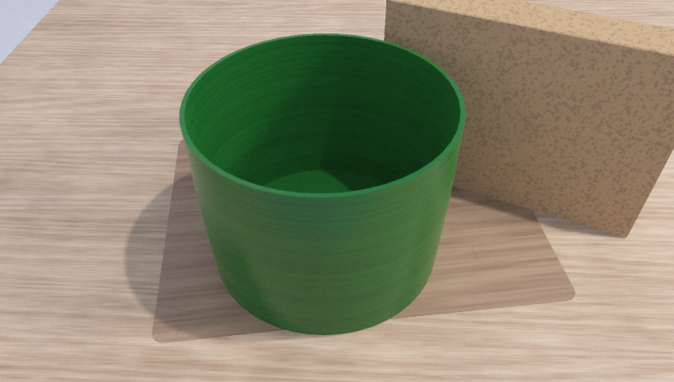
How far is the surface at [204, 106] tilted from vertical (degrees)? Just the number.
0
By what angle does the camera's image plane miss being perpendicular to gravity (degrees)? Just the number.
47
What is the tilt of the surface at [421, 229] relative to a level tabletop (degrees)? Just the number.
89
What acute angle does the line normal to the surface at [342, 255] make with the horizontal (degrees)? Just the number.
1
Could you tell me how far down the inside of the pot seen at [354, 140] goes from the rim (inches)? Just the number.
5.0
